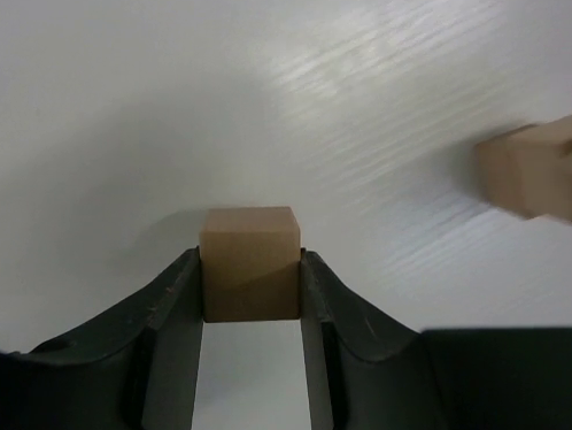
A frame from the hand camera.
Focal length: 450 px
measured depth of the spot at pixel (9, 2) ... 17.3 cm
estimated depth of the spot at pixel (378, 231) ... 20.6 cm
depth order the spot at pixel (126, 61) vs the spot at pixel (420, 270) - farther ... the spot at pixel (420, 270)
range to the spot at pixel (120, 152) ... 18.9 cm
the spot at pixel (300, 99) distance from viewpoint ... 19.0 cm
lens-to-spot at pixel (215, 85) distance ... 18.6 cm
